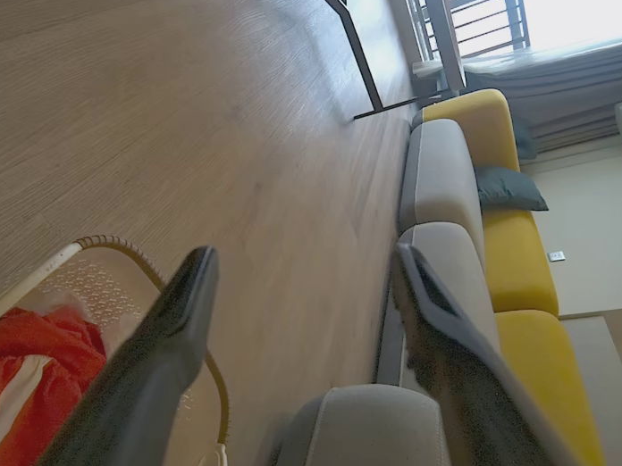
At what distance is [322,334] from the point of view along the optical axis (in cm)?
116.5

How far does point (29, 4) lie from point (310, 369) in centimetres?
89.1

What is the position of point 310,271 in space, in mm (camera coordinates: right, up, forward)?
(-4, -101, 1164)

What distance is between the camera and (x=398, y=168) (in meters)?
2.353

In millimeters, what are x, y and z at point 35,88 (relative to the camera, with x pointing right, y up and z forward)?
(-353, 185, 546)

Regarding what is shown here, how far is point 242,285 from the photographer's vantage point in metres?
0.879

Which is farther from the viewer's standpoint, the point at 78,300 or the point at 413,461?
the point at 413,461

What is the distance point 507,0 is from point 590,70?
2.810 ft

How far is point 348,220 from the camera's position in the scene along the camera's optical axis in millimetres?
1512

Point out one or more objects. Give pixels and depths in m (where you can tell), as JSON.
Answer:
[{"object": "dark-legged table", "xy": [357, 12]}, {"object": "long sofa", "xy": [516, 253], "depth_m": 2.384}]

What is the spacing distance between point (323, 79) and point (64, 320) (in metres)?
1.290

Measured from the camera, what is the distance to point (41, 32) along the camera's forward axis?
0.565m

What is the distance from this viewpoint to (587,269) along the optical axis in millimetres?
2554

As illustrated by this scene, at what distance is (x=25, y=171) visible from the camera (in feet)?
1.700

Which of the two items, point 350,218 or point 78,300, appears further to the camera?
point 350,218

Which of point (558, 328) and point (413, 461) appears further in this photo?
point (558, 328)

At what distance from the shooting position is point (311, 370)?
1072 mm

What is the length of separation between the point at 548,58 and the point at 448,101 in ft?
3.396
